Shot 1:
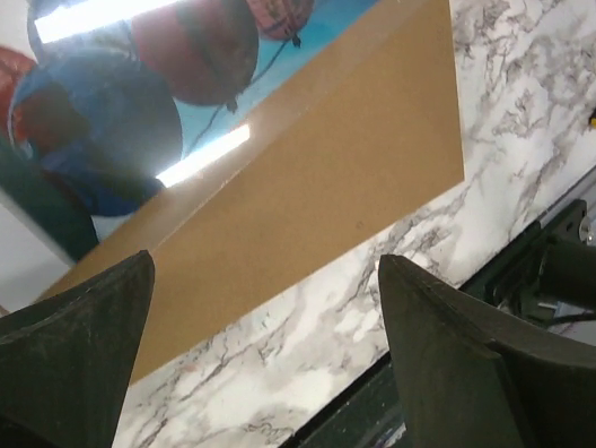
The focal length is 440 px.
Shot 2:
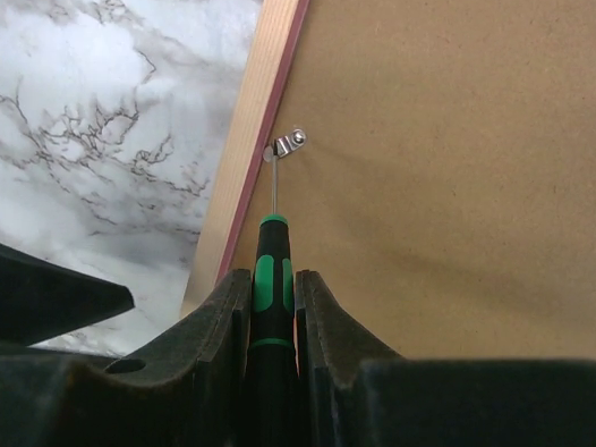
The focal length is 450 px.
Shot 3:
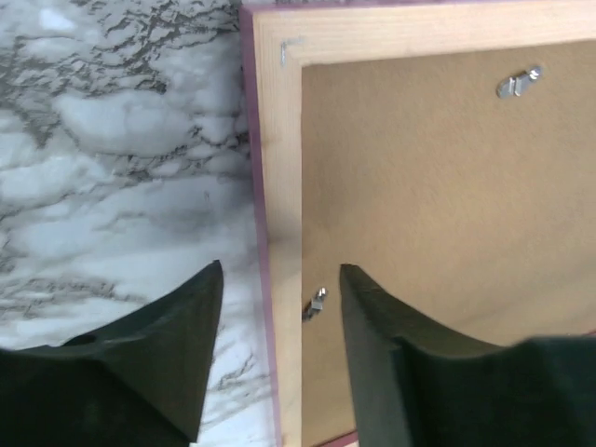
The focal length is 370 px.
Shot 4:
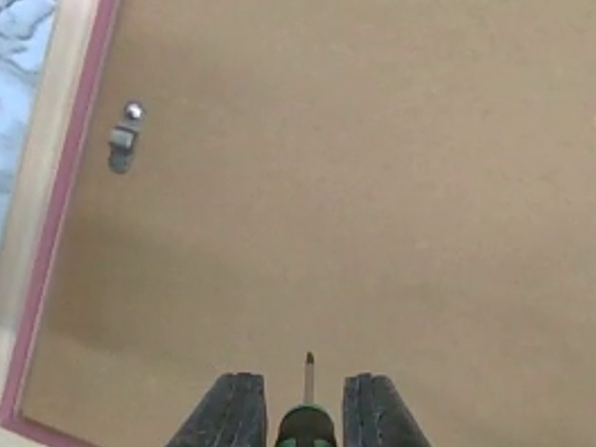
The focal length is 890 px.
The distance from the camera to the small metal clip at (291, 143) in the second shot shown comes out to 20.2 centimetres.
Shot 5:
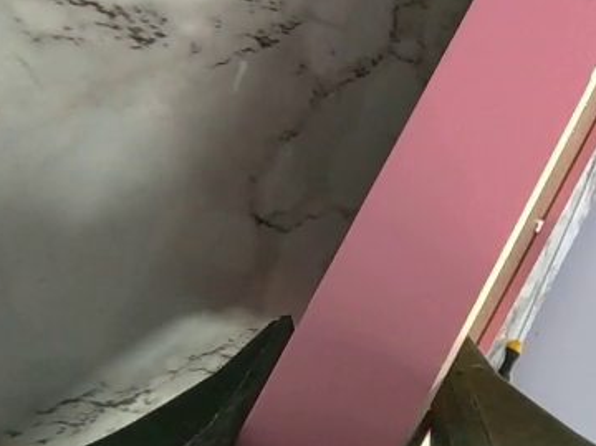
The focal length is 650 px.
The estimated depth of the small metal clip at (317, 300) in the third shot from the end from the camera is 19.5 centimetres.
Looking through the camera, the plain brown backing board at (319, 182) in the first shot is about 25.5 centimetres away.
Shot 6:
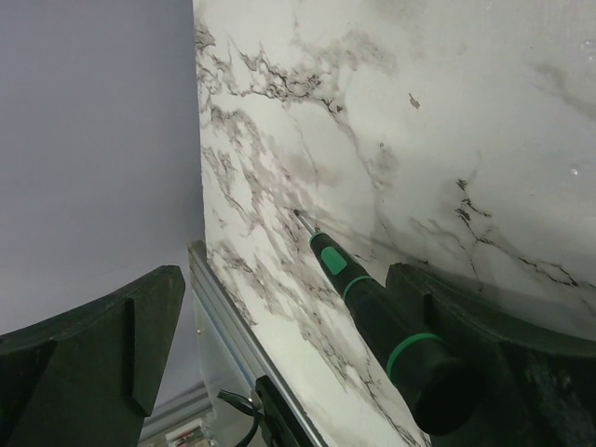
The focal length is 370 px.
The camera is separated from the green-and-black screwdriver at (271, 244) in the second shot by 14.4 centimetres.
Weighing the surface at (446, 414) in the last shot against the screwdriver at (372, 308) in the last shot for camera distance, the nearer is the surface at (446, 414) in the last shot.
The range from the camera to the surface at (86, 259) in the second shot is 28.5 centimetres.
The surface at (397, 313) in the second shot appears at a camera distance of 20.1 centimetres.
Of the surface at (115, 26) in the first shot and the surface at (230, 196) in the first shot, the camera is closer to the surface at (115, 26) in the first shot.
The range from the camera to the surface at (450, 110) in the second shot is 17.4 centimetres.
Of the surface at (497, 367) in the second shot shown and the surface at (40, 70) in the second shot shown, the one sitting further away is the surface at (40, 70) in the second shot shown.
